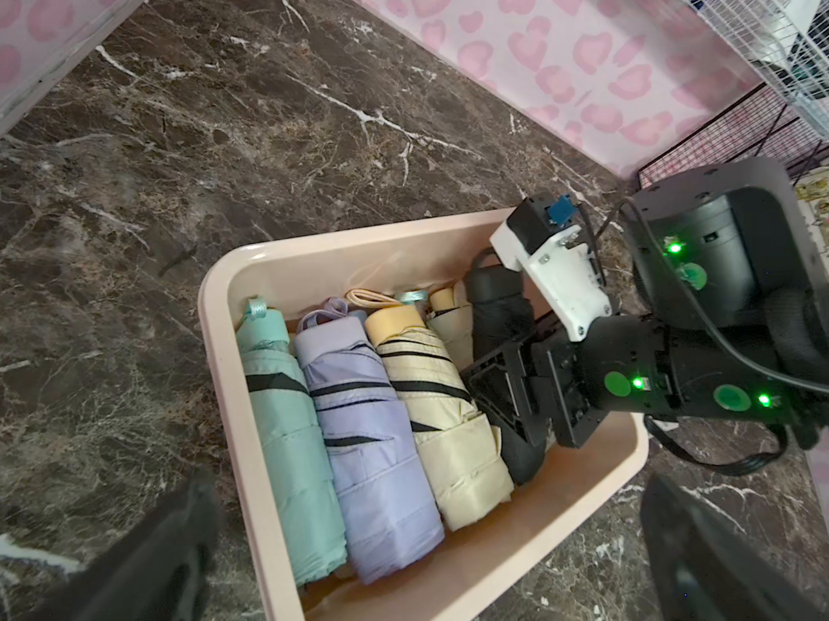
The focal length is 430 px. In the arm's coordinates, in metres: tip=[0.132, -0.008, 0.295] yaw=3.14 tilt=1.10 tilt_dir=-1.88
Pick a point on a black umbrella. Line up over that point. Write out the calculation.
Black umbrella: pixel (497, 301)
Where the gripper would land: (267, 516)
Gap right in the picture: about 0.145 m
Gap up in the picture: about 0.134 m
Picture right, in the arm's axes = (cos(yaw), sin(yaw)) = (cos(3.14), sin(3.14)) = (-1.000, 0.002)
Picture up, in the arm's axes = (-sin(yaw), cos(yaw)) = (-0.002, -1.000)
Move = gap right * picture right + gap up * picture up = 0.145 * (-1.000, 0.002) + 0.134 * (-0.002, -1.000) = (-0.145, -0.134) m
Target = tip + move = (0.132, -0.008) + (-0.145, -0.134) = (-0.013, -0.142) m
Length of the move = sqrt((-0.145)^2 + (-0.134)^2) = 0.197 m
Lined up to begin with (within 0.02 m)? 0.197 >= 0.02, so no
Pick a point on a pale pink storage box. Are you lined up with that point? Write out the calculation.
Pale pink storage box: pixel (216, 334)
Where the gripper would land: (267, 516)
Gap right in the picture: about -0.039 m
Gap up in the picture: about 0.076 m
Picture right, in the arm's axes = (cos(yaw), sin(yaw)) = (cos(3.14), sin(3.14)) = (-1.000, 0.002)
Picture up, in the arm's axes = (-sin(yaw), cos(yaw)) = (-0.002, -1.000)
Move = gap right * picture right + gap up * picture up = -0.039 * (-1.000, 0.002) + 0.076 * (-0.002, -1.000) = (0.039, -0.076) m
Target = tip + move = (0.132, -0.008) + (0.039, -0.076) = (0.171, -0.084) m
Length of the move = sqrt(0.039^2 + (-0.076)^2) = 0.085 m
Lined up (within 0.02 m)? 0.085 >= 0.02, so no
